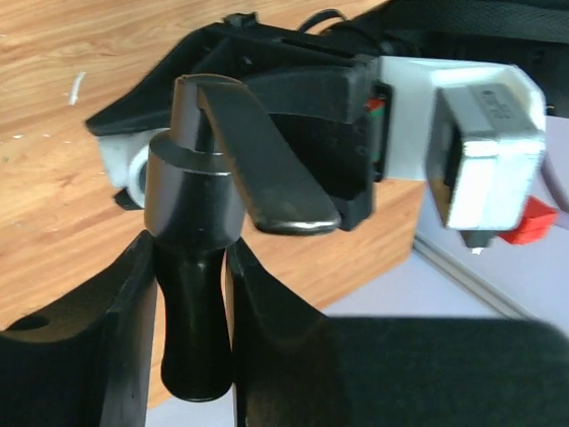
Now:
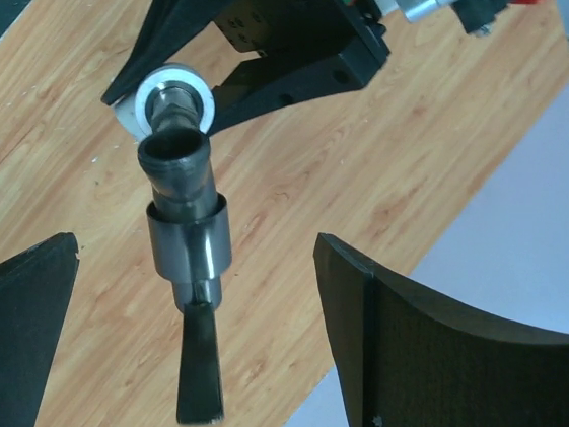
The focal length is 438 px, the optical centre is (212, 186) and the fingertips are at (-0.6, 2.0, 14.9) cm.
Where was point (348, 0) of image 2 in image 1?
[375, 159]
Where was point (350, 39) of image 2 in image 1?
[359, 190]
